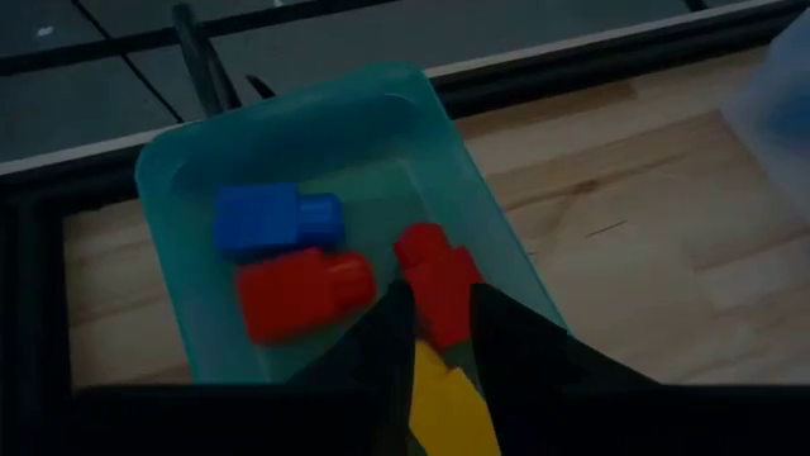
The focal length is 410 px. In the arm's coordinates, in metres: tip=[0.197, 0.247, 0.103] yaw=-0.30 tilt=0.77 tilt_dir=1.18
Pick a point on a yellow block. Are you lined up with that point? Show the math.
Yellow block: pixel (443, 404)
Spot straight below the gripper: (410, 353)
Gap right in the picture ≈ 0.010 m
Gap up in the picture ≈ -0.024 m
Picture right, in the arm's axes = (cos(yaw), sin(yaw)) = (cos(-0.30), sin(-0.30)) = (0.955, -0.296)
Picture up, in the arm's axes = (-sin(yaw), cos(yaw)) = (0.296, 0.955)
Move = gap right × picture right + gap up × picture up = 0.010 × (0.955, -0.296) + (-0.024) × (0.296, 0.955) = (0.002, -0.026) m
Goal = tip + move = (0.197, 0.247) + (0.002, -0.026) = (0.199, 0.221) m
Length of the move = √(0.002² + (-0.026)²) = 0.026 m
Lined up (within 0.02 m)? 0.026 ≥ 0.02, so no
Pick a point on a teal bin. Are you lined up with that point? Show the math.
Teal bin: pixel (171, 171)
Spot straight below the gripper: (410, 353)
Gap right in the picture ≈ -0.107 m
Gap up in the picture ≈ 0.066 m
Picture right, in the arm's axes = (cos(yaw), sin(yaw)) = (cos(-0.30), sin(-0.30)) = (0.955, -0.296)
Picture up, in the arm's axes = (-sin(yaw), cos(yaw)) = (0.296, 0.955)
Move = gap right × picture right + gap up × picture up = -0.107 × (0.955, -0.296) + 0.066 × (0.296, 0.955) = (-0.083, 0.095) m
Goal = tip + move = (0.197, 0.247) + (-0.083, 0.095) = (0.114, 0.342) m
Length of the move = √((-0.083)² + 0.095²) = 0.126 m
Lined up (within 0.02 m)? 0.126 ≥ 0.02, so no
